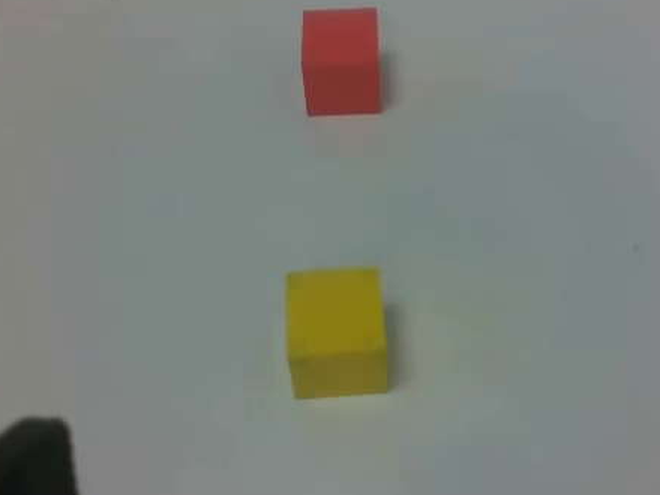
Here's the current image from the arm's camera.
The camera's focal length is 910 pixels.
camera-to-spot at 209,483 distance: 376 mm
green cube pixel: Green cube not visible
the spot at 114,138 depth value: 498 mm
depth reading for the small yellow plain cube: 373 mm
